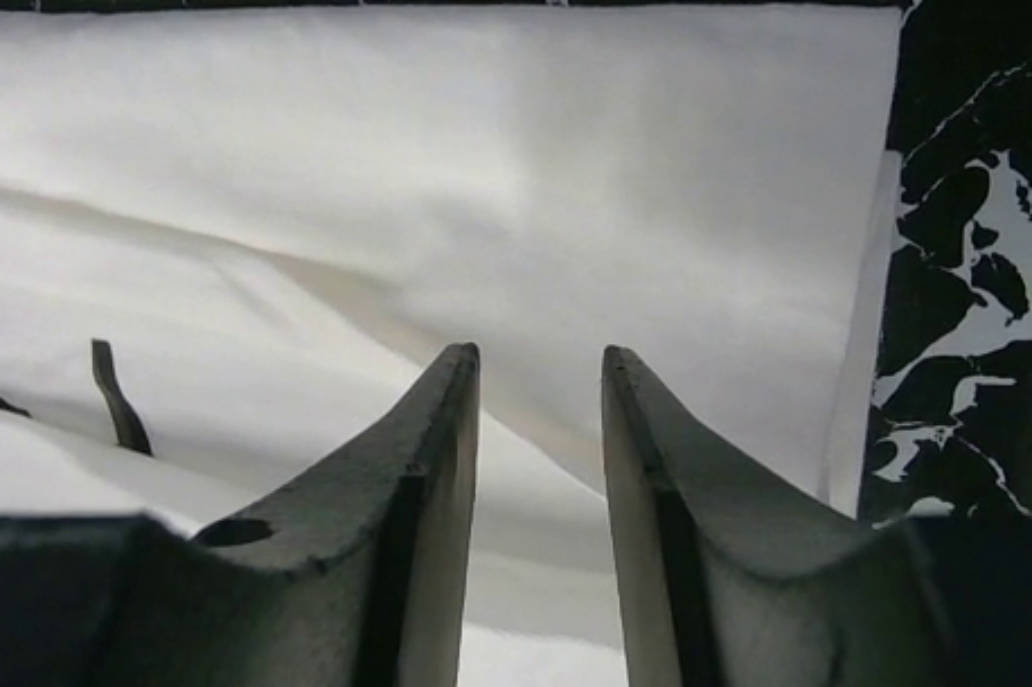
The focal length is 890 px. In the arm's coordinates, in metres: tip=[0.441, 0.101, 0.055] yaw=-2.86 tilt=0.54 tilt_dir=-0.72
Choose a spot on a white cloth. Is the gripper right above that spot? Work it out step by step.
White cloth: at (280, 206)
Where the gripper would land: (600, 264)
Offset right in the picture ≈ -0.076 m
Offset up in the picture ≈ 0.005 m
Picture right, in the arm's axes = (cos(yaw), sin(yaw)) = (cos(-2.86), sin(-2.86)) = (-0.961, -0.278)
Picture up, in the arm's axes = (-sin(yaw), cos(yaw)) = (0.278, -0.961)
Move = offset right · picture right + offset up · picture up = -0.076 · (-0.961, -0.278) + 0.005 · (0.278, -0.961) = (0.074, 0.016) m
Goal = tip + move = (0.441, 0.101) + (0.074, 0.016) = (0.515, 0.117) m
Distance to move = √(0.074² + 0.016²) = 0.076 m
Lined up (within 0.02 m)? 0.076 ≥ 0.02, so no
